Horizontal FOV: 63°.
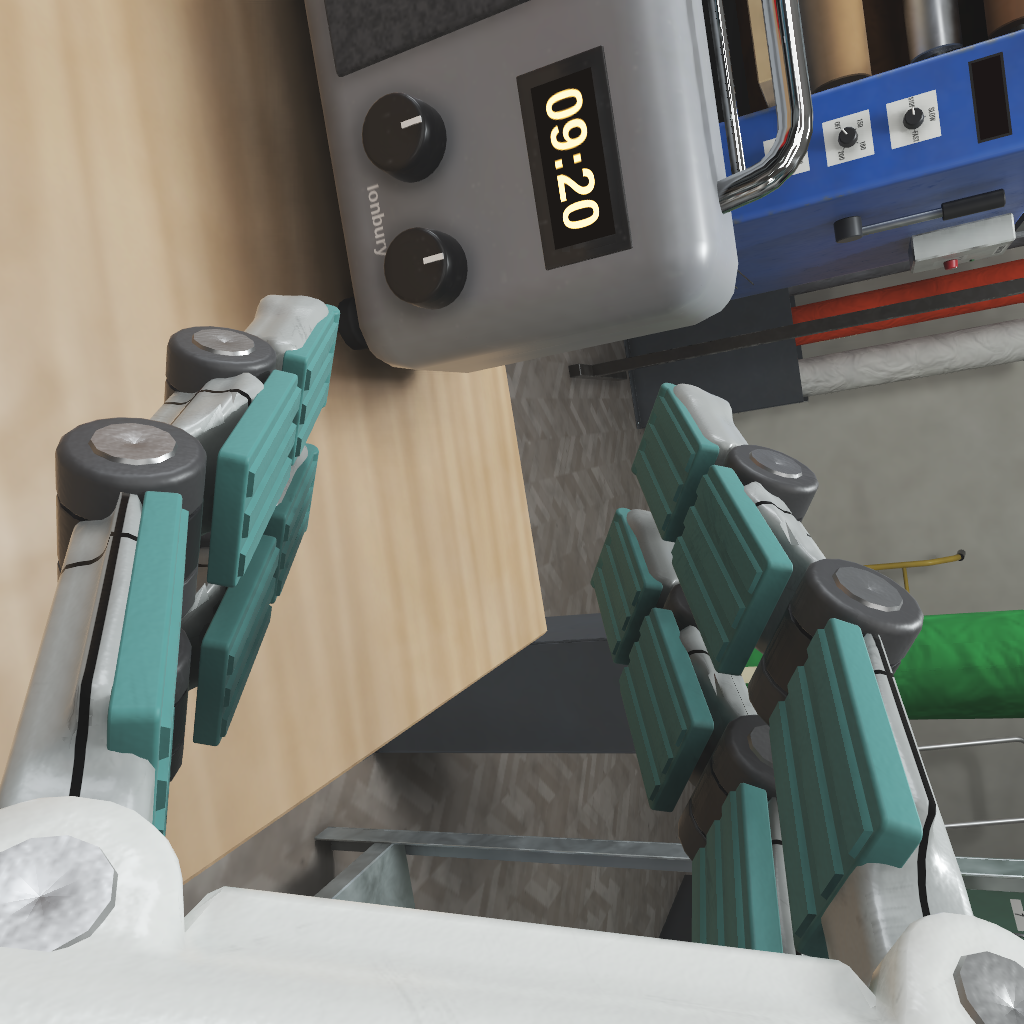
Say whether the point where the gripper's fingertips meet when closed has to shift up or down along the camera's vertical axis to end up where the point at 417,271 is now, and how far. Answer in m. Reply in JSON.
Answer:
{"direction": "up", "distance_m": 0.084}

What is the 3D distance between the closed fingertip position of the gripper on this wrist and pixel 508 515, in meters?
0.33

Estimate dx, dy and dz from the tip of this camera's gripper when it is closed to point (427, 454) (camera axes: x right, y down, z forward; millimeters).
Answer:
(-34, -26, 252)

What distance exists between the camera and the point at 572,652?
1.35 m

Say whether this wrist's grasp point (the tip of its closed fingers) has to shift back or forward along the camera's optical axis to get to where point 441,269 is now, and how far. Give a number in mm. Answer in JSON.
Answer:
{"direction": "forward", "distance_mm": 143}

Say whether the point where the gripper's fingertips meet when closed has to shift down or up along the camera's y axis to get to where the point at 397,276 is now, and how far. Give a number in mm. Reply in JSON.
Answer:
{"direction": "up", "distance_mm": 83}

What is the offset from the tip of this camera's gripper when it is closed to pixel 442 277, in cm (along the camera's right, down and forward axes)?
(-1.8, -8.1, 14.4)

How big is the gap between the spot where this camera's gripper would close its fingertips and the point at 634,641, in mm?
39

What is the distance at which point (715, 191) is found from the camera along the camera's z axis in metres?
0.30

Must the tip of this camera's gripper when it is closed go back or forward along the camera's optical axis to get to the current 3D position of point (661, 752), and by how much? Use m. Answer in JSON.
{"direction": "back", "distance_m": 0.023}

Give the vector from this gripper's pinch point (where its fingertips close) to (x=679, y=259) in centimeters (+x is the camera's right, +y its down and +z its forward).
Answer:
(6.2, -8.3, 13.0)

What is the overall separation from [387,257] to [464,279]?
0.03 meters

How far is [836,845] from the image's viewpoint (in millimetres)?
77

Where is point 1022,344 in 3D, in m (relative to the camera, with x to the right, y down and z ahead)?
(1.795, -0.589, 2.939)

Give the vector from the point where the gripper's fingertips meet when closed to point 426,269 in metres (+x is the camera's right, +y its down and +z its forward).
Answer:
(-0.024, -0.084, 0.145)

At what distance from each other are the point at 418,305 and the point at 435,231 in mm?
26

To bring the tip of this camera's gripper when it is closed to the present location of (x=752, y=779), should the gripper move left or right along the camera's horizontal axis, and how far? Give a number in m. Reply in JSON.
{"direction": "right", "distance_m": 0.038}

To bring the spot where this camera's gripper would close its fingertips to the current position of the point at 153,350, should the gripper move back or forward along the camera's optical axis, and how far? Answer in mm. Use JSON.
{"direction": "forward", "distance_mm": 108}

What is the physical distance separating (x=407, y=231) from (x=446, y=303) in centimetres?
2.8

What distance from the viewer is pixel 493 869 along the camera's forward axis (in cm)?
189.5
